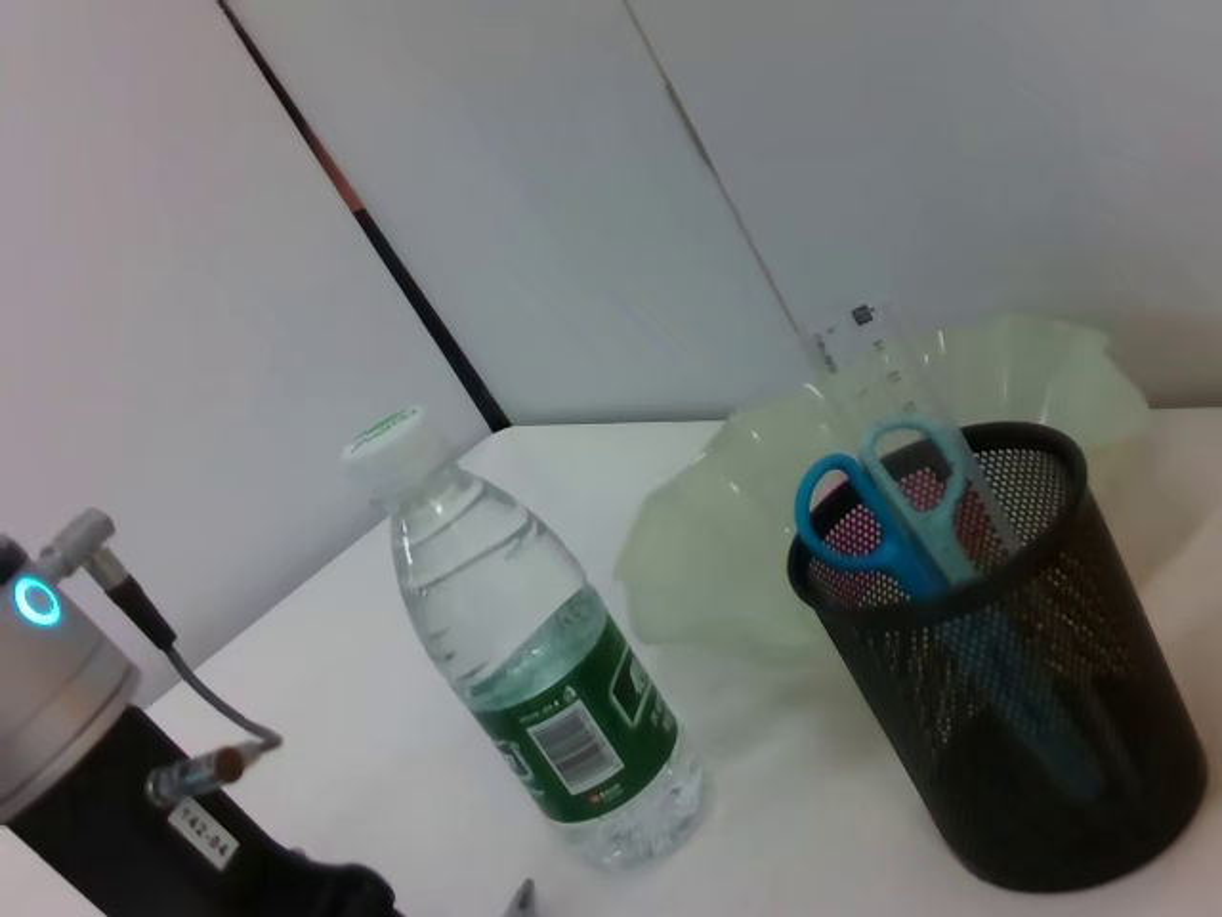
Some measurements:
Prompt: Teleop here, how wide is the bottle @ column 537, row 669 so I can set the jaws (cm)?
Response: 5.9 cm.

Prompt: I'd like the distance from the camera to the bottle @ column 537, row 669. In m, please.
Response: 0.377 m.

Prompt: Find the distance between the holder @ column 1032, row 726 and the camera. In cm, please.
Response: 29.7 cm.

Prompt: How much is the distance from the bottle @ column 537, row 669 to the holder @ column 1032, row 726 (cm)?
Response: 15.5 cm.

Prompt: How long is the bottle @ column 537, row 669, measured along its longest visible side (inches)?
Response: 7.1 in.

